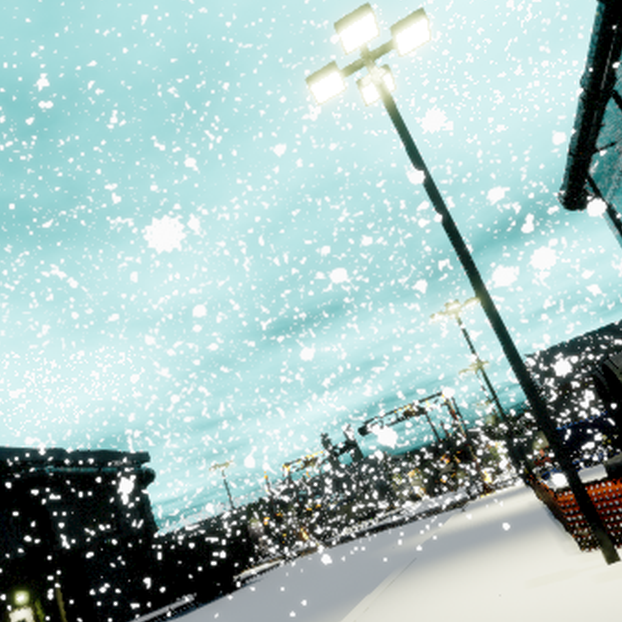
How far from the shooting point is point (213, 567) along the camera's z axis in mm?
32173

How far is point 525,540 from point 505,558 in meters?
2.18

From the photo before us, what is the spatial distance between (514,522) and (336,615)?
8407 mm

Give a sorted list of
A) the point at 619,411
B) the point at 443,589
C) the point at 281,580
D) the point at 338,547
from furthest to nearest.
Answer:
the point at 338,547 → the point at 281,580 → the point at 619,411 → the point at 443,589

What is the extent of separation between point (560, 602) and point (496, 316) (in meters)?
4.43

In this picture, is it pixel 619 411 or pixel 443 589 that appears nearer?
pixel 443 589

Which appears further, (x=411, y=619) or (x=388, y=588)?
(x=388, y=588)

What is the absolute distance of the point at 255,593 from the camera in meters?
27.0

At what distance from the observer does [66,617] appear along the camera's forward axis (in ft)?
94.4

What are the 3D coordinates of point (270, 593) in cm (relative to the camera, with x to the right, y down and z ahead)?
(-187, 1228, 2454)

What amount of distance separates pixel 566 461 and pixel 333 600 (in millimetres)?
9523

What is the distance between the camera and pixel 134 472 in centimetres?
3836

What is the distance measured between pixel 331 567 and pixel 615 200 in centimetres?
2334

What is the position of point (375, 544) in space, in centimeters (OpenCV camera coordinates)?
(368, 1439, 3584)

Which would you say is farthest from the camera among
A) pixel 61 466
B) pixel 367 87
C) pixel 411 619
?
pixel 61 466

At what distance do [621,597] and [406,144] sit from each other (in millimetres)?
7931

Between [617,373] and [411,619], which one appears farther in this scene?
[617,373]

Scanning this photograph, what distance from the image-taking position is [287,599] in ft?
66.8

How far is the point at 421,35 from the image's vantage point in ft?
39.7

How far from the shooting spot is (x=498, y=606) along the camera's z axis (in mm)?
8315

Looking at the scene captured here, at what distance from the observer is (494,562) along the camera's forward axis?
40.6 ft

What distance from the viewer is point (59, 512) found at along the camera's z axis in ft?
106

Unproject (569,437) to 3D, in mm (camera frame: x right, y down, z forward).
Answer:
(18975, 9766, 46676)
